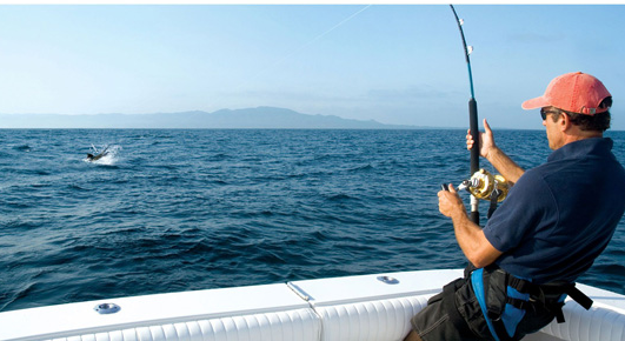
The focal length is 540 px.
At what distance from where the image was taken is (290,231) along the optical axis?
26.1 feet

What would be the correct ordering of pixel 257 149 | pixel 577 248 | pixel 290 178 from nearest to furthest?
1. pixel 577 248
2. pixel 290 178
3. pixel 257 149

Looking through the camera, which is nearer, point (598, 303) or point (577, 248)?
point (577, 248)

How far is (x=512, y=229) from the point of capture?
1819 mm

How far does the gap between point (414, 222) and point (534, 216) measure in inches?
271

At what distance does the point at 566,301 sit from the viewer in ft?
8.15

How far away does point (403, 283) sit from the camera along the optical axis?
2.68m

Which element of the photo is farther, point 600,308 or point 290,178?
point 290,178

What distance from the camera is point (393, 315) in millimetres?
2377

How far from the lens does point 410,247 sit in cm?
719

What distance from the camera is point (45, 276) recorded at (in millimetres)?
5866

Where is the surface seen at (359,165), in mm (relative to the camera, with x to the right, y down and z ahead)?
(1610, -180, 18325)

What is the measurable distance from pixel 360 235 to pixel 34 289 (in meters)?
4.20

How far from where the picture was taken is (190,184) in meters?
13.1

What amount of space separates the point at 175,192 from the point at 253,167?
6.04 m

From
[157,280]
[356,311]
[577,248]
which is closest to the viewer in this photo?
[577,248]

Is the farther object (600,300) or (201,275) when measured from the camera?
(201,275)

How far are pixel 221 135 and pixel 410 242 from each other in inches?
2199

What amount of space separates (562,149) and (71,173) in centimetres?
1623

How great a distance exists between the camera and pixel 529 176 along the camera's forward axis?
1811 mm

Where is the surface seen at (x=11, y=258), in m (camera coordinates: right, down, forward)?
(-3.64, 1.06, 6.59)

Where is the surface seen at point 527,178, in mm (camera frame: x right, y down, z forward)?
(734, 26, 1812)

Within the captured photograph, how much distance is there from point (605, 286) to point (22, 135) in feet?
180
